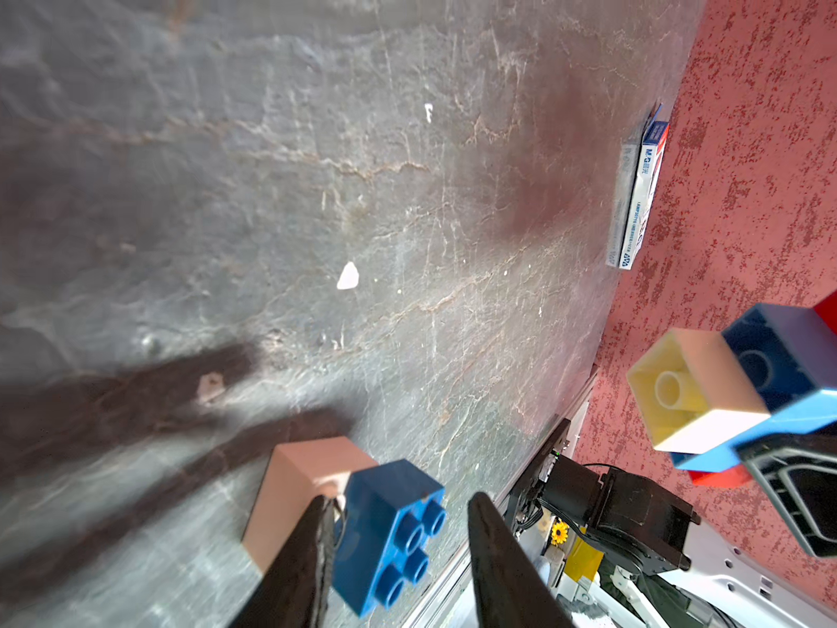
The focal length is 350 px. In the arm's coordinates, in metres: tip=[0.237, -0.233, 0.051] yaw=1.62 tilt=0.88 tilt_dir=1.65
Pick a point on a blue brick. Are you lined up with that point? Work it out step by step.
Blue brick: at (391, 535)
Where the gripper would land if it went straight down: (340, 463)
Gap right in the image ≈ -0.001 m
Gap up in the image ≈ -0.012 m
Image right, in the arm's axes = (cos(yaw), sin(yaw)) = (cos(1.62), sin(1.62)) = (-0.049, 0.999)
Image up, in the arm's axes = (-sin(yaw), cos(yaw)) = (-0.999, -0.049)
Move = gap right · image right + gap up · image up = -0.001 · (-0.049, 0.999) + (-0.012) · (-0.999, -0.049) = (0.012, 0.000) m
Target = tip + move = (0.237, -0.233) + (0.012, 0.000) = (0.249, -0.233) m
Length of the move = √(0.012² + 0.000²) = 0.012 m
Lined up (within 0.02 m)? 0.012 < 0.02, so yes
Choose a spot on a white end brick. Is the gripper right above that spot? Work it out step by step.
White end brick: at (689, 396)
Where the gripper would land if it went straight down: (340, 463)
Gap right in the image ≈ 0.090 m
Gap up in the image ≈ 0.009 m
Image right, in the arm's axes = (cos(yaw), sin(yaw)) = (cos(1.62), sin(1.62)) = (-0.049, 0.999)
Image up, in the arm's axes = (-sin(yaw), cos(yaw)) = (-0.999, -0.049)
Move = gap right · image right + gap up · image up = 0.090 · (-0.049, 0.999) + 0.009 · (-0.999, -0.049) = (-0.013, 0.089) m
Target = tip + move = (0.237, -0.233) + (-0.013, 0.089) = (0.224, -0.144) m
Length of the move = √((-0.013)² + 0.089²) = 0.090 m
Lined up (within 0.02 m)? 0.090 ≥ 0.02, so no
